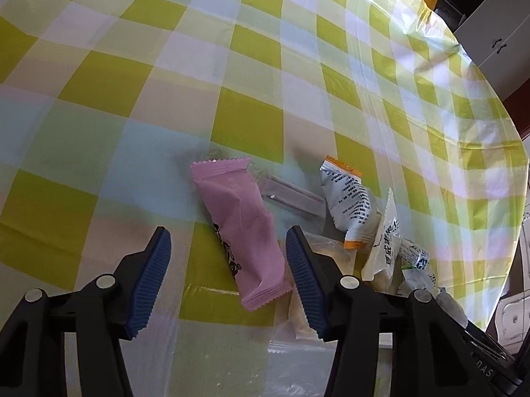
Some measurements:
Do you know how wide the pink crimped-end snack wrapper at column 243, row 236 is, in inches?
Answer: Somewhere near 1.2 in.
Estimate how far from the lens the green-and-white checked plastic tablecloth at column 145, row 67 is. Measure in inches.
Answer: Its depth is about 7.2 in.
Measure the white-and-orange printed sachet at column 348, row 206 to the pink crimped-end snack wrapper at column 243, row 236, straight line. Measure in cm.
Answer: Around 7.7 cm, point to point.
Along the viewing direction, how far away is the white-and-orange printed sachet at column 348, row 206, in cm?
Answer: Estimated at 15.7 cm.
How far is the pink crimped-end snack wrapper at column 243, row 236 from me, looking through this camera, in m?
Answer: I'd say 0.130 m.
